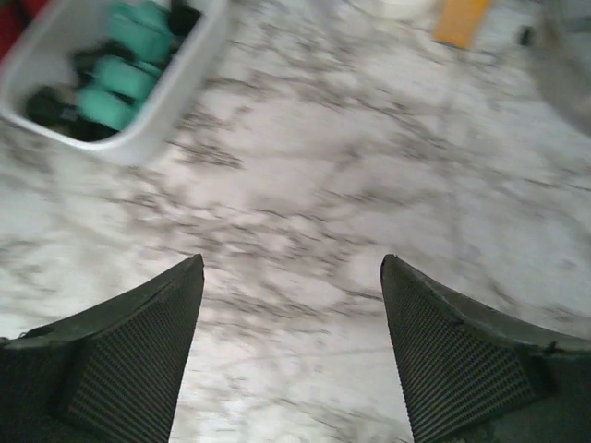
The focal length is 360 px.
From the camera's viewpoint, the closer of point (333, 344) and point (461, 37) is point (333, 344).
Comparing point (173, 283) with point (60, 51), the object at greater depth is point (60, 51).
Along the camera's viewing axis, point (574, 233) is 329mm out.
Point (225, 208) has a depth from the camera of 358mm.
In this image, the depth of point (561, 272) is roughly 319mm.
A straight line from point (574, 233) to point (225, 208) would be 327mm long.
